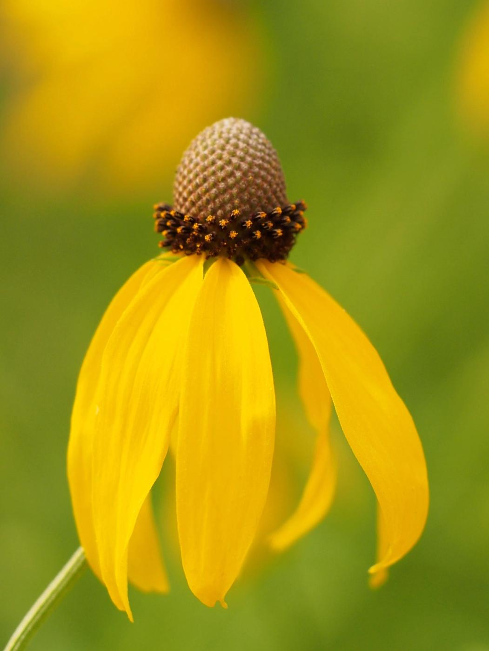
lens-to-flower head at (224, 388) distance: 12 centimeters
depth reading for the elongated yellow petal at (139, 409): 13 centimeters
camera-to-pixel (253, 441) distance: 12 centimeters
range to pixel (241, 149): 14 centimeters
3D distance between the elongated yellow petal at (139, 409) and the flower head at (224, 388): 1 centimeter
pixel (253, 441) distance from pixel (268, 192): 4 centimeters
